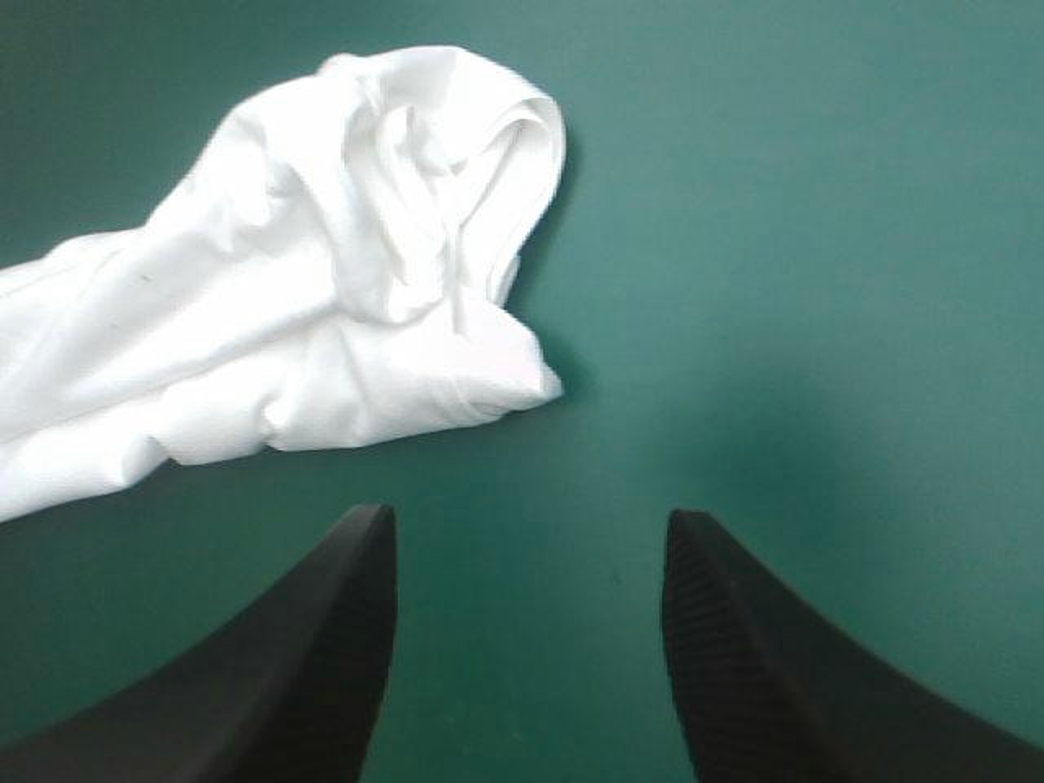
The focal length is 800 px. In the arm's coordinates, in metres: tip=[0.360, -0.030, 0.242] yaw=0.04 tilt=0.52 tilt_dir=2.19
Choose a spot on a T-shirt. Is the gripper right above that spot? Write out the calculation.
T-shirt: pixel (296, 312)
Going straight down, the gripper lands at: (661, 478)
Offset right in the picture ≈ -0.139 m
Offset up in the picture ≈ 0.058 m
Picture right, in the arm's axes = (cos(yaw), sin(yaw)) = (cos(0.04), sin(0.04)) = (0.999, 0.040)
Picture up, in the arm's axes = (-sin(yaw), cos(yaw)) = (-0.040, 0.999)
Move = offset right × picture right + offset up × picture up = -0.139 × (0.999, 0.040) + 0.058 × (-0.040, 0.999) = (-0.141, 0.052) m
Goal = tip + move = (0.360, -0.030) + (-0.141, 0.052) = (0.219, 0.022) m
Distance to move = √((-0.141)² + 0.052²) = 0.150 m
Lined up (within 0.02 m)? 0.150 ≥ 0.02, so no
